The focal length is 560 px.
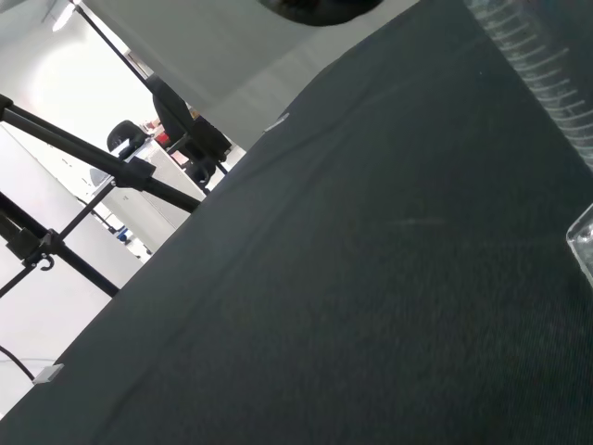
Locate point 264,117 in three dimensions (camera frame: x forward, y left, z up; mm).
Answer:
(2256, 138, 424)

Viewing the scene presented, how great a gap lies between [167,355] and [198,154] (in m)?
3.473

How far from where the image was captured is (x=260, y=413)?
8.59 inches

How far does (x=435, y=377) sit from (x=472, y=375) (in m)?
0.012

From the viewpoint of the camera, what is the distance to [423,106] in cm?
38.5

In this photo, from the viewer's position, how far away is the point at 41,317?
206.2 centimetres

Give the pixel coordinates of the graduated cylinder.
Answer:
(543,69)

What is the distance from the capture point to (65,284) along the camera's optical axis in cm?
223.3

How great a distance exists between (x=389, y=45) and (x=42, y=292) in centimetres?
187.6

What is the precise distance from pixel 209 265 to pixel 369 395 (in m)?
0.267

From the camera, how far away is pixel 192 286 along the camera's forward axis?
1.379 ft

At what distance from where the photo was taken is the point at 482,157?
0.263 meters

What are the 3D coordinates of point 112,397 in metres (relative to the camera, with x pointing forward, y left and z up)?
(0.348, 0.114, -0.106)

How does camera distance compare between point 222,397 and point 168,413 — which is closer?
point 222,397

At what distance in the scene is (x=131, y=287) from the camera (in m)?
0.567

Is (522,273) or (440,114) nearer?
(522,273)

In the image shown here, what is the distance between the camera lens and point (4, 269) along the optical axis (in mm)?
2030

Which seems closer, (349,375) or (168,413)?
(349,375)
